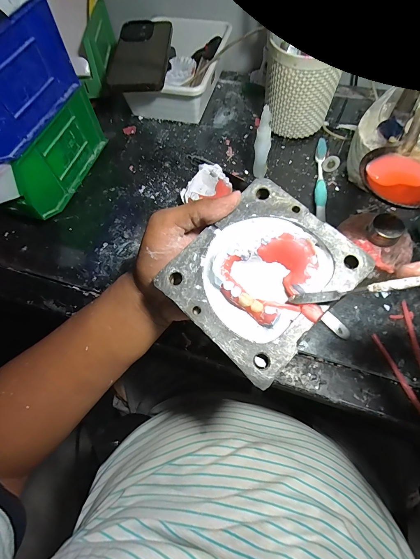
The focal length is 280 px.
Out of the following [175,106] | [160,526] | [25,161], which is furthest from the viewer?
[175,106]

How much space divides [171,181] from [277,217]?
212mm

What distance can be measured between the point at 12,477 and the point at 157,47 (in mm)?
556

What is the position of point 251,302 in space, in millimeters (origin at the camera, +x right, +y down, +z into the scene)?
(31, 17, 211)

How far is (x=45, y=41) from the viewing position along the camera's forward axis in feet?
0.96

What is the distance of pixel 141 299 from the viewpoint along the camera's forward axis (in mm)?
249

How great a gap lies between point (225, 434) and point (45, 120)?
39.7 cm

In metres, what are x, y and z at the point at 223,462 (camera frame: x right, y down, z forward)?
(0.013, 0.175, 0.271)

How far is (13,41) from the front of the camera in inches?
10.34

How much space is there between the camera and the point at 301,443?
0.30 m

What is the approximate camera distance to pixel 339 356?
0.924ft

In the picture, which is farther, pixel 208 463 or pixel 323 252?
pixel 208 463

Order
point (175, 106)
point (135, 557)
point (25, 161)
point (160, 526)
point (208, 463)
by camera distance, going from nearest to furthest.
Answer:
point (135, 557)
point (160, 526)
point (208, 463)
point (25, 161)
point (175, 106)

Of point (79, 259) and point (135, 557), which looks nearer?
point (135, 557)

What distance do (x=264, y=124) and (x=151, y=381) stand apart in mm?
388

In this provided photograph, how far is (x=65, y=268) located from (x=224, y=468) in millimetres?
278

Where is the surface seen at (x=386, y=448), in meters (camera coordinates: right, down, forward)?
(0.232, 0.222, 0.372)

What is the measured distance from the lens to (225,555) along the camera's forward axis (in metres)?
0.21

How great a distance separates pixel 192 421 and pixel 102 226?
26.0 cm

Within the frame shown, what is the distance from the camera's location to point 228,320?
21.0 centimetres

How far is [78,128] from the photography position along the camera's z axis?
1.218 feet

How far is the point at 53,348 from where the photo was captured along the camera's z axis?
261 mm

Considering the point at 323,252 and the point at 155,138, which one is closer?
the point at 323,252
